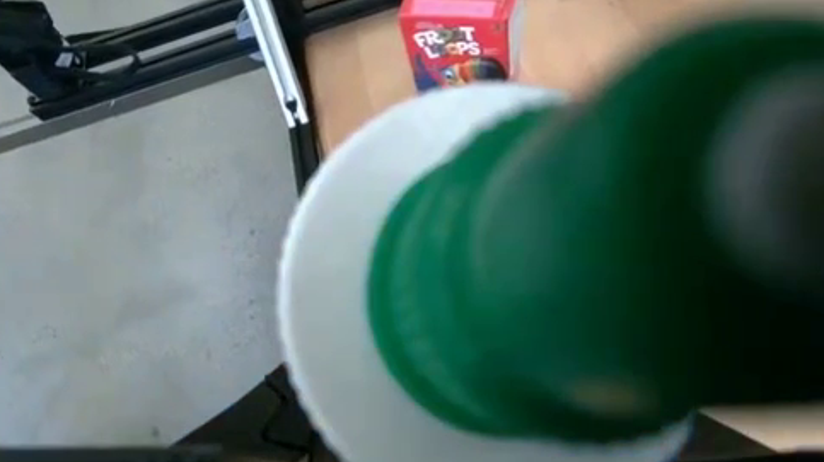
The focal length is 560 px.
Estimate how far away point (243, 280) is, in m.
1.428
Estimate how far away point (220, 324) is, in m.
1.383
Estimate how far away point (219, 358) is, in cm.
134.4
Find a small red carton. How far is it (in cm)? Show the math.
Pixel: (461, 16)
Edges: (403, 30), (521, 30)
Size in the image = 521 - 403 = 118 px
Real size ≈ 7.8 cm
Distance from the camera = focal length × real size / size in the image = 560 × 7.8 / 118 = 37.0 cm
